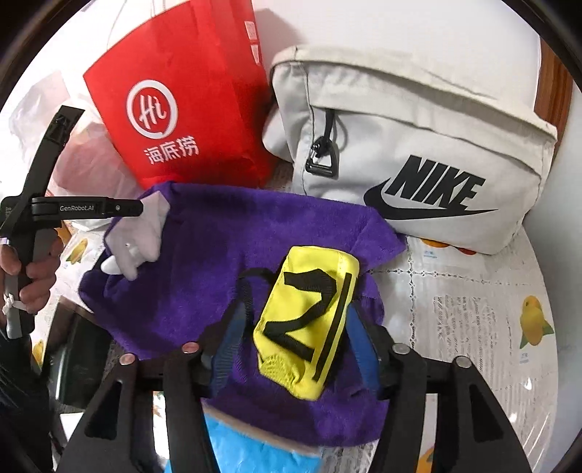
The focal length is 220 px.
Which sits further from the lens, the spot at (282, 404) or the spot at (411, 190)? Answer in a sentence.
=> Looking at the spot at (411, 190) and the spot at (282, 404), the one further back is the spot at (411, 190).
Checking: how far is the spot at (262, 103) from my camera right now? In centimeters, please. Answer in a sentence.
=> The photo places the spot at (262, 103) at a depth of 24.8 cm.
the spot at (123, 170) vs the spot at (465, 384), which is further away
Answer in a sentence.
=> Between the spot at (465, 384) and the spot at (123, 170), the one that lies farther from the camera is the spot at (123, 170).
